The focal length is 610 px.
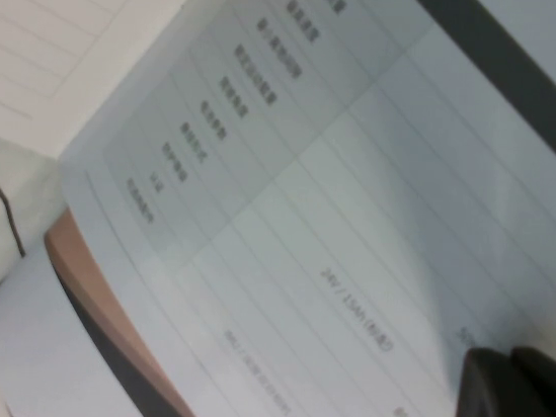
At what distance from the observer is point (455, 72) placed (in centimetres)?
12.9

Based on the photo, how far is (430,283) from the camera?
0.131m

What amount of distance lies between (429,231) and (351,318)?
0.088ft

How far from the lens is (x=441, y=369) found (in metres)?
0.131

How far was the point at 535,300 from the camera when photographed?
122mm

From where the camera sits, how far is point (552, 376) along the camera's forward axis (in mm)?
103

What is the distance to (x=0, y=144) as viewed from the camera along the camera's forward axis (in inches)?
8.30

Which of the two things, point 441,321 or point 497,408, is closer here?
point 497,408

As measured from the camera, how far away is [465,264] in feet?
0.419

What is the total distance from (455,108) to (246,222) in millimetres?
55

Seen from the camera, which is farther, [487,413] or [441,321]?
[441,321]

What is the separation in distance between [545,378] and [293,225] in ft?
0.210

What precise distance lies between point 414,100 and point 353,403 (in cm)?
7.0

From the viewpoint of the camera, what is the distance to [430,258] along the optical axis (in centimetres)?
13.1

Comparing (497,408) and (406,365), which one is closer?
(497,408)

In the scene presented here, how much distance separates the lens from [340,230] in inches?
5.51

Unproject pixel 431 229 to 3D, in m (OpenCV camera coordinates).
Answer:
(0.032, 0.004, 0.131)

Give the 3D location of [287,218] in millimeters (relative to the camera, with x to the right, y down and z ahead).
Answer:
(2, 2, 146)

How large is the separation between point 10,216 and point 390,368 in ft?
0.477

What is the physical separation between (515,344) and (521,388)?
0.026 metres

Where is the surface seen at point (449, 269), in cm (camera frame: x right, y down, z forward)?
(3.6, 1.3, 12.9)
